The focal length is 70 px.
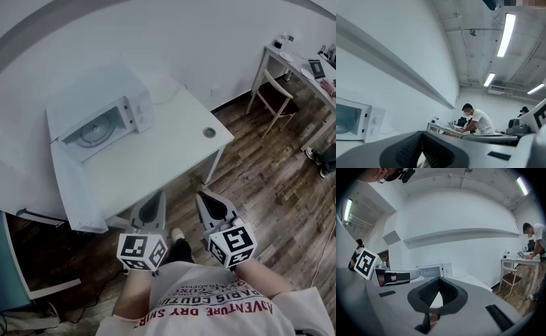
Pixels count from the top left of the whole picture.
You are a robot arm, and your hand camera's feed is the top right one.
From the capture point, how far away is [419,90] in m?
1.225

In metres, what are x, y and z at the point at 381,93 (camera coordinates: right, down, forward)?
(-0.597, 0.086, 0.581)

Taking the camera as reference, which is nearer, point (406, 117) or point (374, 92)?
point (374, 92)

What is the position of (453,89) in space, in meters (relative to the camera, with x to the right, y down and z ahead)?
(0.471, 0.195, 2.933)

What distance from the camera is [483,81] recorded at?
3990 mm

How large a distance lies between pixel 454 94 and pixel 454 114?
1.877m

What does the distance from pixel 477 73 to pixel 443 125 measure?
2.873 m

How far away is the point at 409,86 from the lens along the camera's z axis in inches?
38.66

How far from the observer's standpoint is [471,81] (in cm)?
427.6

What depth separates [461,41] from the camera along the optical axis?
6.875 ft

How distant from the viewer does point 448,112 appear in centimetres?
332.2

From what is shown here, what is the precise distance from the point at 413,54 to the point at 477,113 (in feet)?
4.991

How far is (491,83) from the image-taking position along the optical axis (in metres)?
3.826

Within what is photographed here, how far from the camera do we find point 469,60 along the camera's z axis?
2.863 meters

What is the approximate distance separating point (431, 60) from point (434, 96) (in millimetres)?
912

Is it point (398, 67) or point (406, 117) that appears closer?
point (398, 67)

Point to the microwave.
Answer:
(340,119)

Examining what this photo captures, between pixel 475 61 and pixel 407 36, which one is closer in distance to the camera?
pixel 407 36
